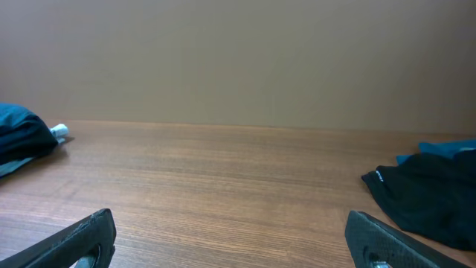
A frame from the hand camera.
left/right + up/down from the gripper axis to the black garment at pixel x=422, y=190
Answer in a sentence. Go 0.271 m right and 0.150 m down.
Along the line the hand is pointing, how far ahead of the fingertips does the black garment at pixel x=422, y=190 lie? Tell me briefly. About 0.214 m, forward only.
